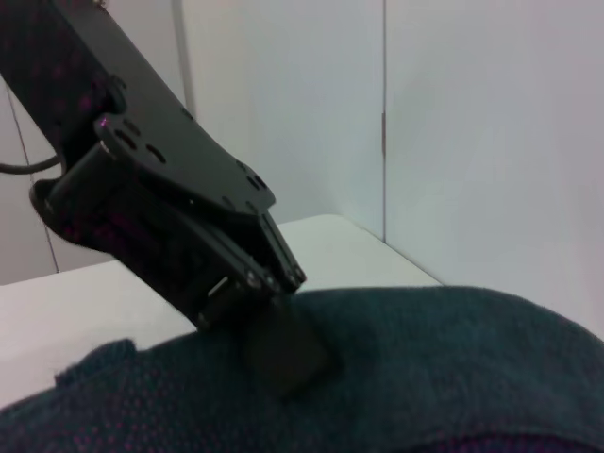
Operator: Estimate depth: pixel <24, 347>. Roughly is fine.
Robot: 52cm
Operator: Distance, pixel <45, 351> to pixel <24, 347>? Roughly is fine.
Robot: 2cm
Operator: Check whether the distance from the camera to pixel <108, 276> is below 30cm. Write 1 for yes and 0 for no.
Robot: 0
